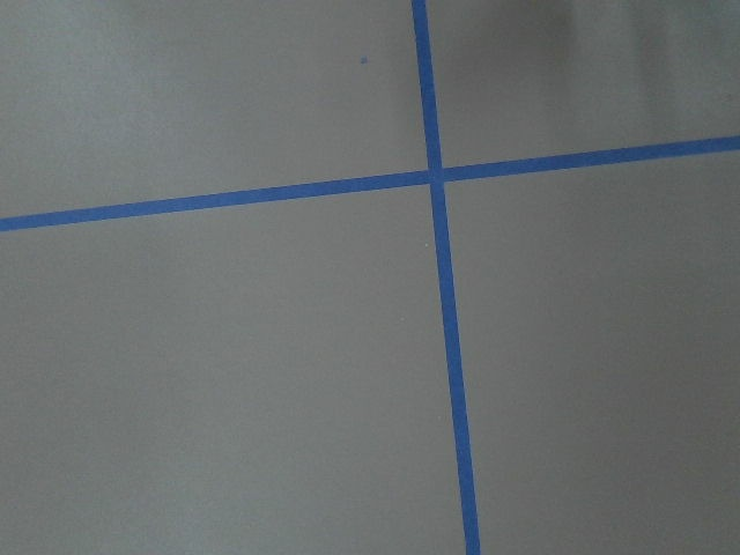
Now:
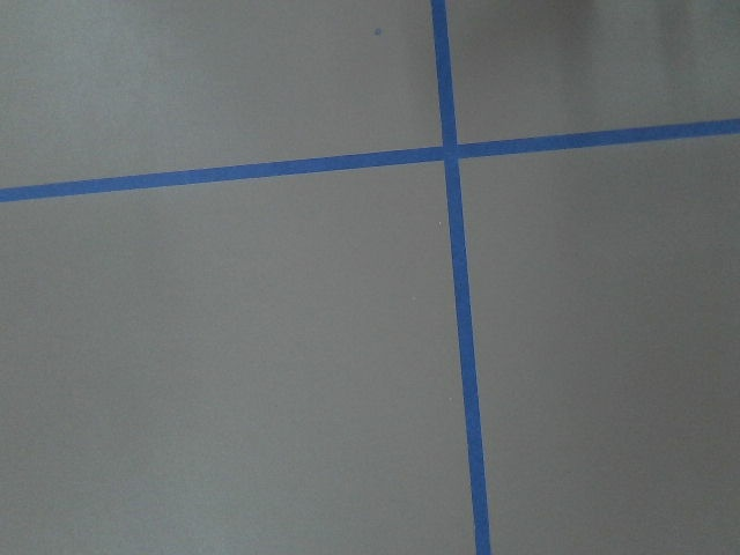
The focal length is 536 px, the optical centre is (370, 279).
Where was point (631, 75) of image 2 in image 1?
[611, 98]
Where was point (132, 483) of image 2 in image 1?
[132, 503]
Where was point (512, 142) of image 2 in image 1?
[496, 165]
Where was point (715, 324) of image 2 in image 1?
[697, 340]
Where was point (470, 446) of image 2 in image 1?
[459, 463]
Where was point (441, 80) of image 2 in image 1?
[425, 106]
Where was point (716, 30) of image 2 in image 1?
[693, 52]
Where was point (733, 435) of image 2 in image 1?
[717, 448]
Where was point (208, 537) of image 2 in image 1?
[207, 554]
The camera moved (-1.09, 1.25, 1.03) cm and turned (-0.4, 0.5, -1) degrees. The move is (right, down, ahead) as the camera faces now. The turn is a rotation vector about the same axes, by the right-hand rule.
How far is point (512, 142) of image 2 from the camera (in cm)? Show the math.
In image 1: (496, 165)
Lens distortion: small
Without the rotation = (496, 165) rotated by (0.4, -0.5, 1) degrees = (493, 163)
Disparity in y = 163 - 142 = 21 px
Pixels from centre = 163 - 279 = -116 px
Depth = (focal length · move down - pixels from centre · move ahead) / disparity = (536 · 1.25 - (-116) · 1.03) / 21 = (670 - (-119.48)) / 21 = 789.48 / 21 = 37.6 cm
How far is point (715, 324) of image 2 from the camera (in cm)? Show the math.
In image 1: (697, 340)
Lens distortion: small
Without the rotation = (697, 340) rotated by (0.4, -0.5, 1) degrees = (689, 342)
Disparity in x = 689 - 715 = -26 px
Pixels from centre = 689 - 370 = 319 px
Depth = (focal length · move right - pixels from centre · move ahead) / disparity = (536 · (-1.09) - 319 · 1.03) / (-26) = (-584.24 - 328.57) / (-26) = -912.81 / (-26) = 35.1 cm
